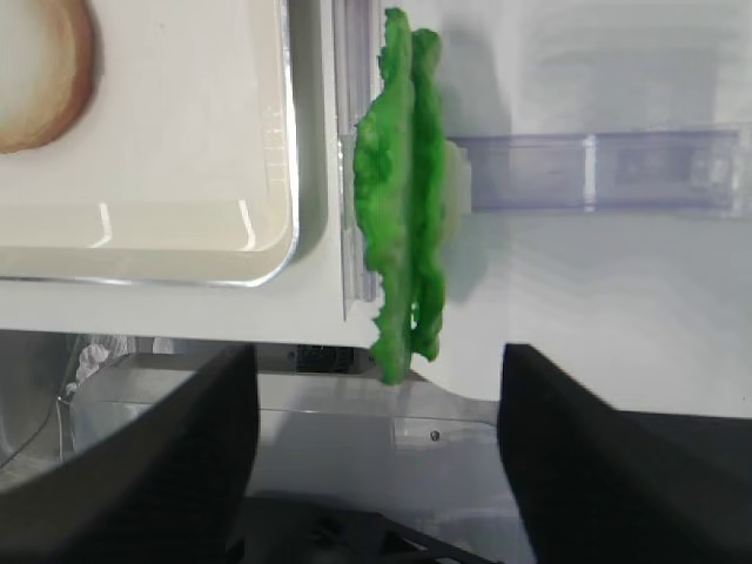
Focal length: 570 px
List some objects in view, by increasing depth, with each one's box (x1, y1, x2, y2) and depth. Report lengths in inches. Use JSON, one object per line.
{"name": "green lettuce leaf", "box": [354, 9, 415, 384], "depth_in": 5.7}
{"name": "clear plastic holder", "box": [334, 0, 752, 316], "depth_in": 9.7}
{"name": "brown bread bun", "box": [0, 0, 93, 153], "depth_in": 10.1}
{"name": "white tray", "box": [0, 0, 298, 286], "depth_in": 11.0}

